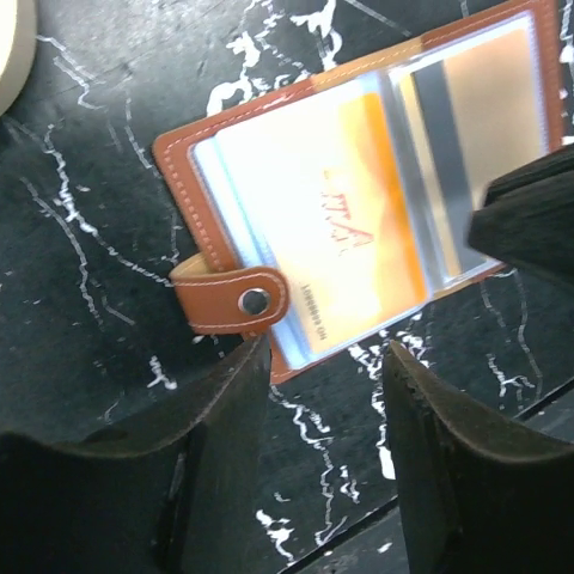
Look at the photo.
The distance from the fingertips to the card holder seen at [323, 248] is 42 mm.
